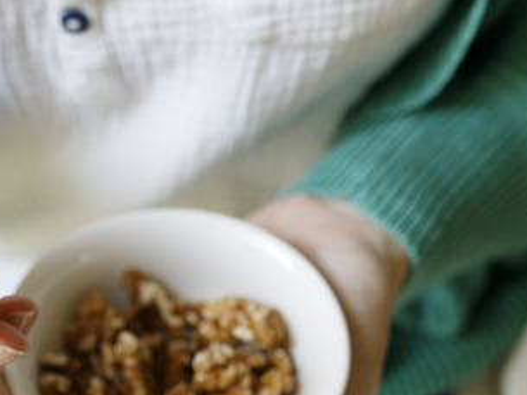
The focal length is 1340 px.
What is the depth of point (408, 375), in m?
0.591
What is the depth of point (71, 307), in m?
0.511
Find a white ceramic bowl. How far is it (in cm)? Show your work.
Position in the image: (189, 278)
Opposite edges: (19, 292), (348, 354)
Apparent size = √((348 − 19)² + (354 − 292)²) = 335 px
Real size ≈ 12.5 cm
Depth = focal length × real size / apparent size = 1340 × 12.5 / 335 = 50.0 cm
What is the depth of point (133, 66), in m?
0.535
